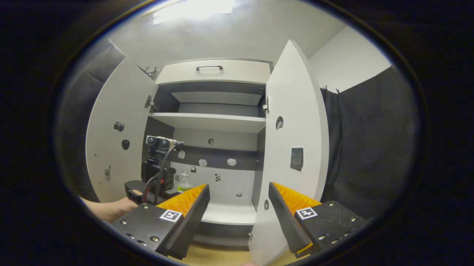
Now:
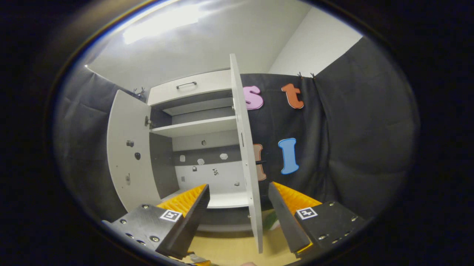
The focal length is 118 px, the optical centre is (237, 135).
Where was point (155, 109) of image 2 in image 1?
[163, 89]
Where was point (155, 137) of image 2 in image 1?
[154, 123]
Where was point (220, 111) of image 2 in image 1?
[239, 108]
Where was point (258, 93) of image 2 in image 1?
hidden
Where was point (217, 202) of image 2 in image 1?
[214, 212]
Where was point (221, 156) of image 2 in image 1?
[229, 161]
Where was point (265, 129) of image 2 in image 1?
hidden
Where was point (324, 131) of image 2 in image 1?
[338, 151]
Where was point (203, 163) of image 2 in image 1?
[206, 165]
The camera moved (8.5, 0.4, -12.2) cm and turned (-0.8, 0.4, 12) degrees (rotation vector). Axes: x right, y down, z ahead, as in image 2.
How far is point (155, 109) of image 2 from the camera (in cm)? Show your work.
Match in image 1: (163, 89)
Lens distortion: too large to triangulate
Depth ≈ 55.5 cm
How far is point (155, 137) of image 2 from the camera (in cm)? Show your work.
Match in image 1: (154, 123)
Lens distortion: too large to triangulate
Depth ≈ 54.8 cm
